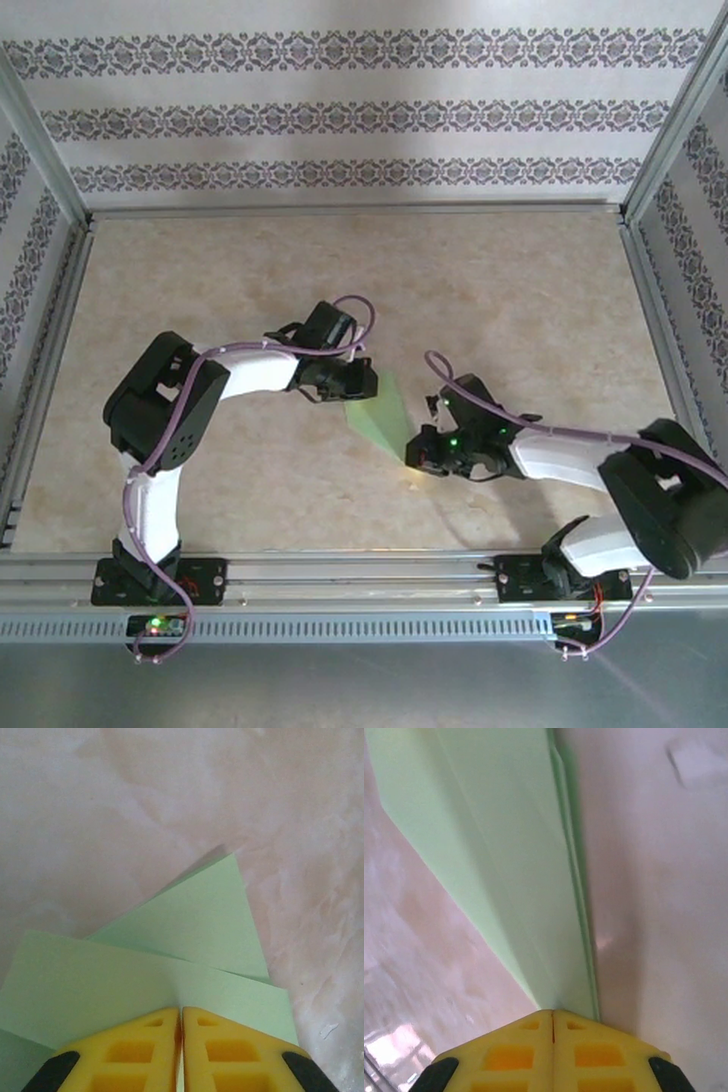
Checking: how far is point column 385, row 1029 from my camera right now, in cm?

About 22.1 cm

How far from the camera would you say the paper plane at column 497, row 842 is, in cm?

About 9.1 cm

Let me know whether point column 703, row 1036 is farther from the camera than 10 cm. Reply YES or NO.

NO

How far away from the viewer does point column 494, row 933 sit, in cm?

About 10.2 cm

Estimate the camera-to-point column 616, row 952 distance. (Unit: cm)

About 7.3 cm

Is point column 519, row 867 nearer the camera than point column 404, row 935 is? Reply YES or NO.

YES

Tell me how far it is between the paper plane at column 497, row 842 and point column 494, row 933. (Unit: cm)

About 3.1 cm

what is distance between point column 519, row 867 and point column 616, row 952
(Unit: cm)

About 3.6 cm

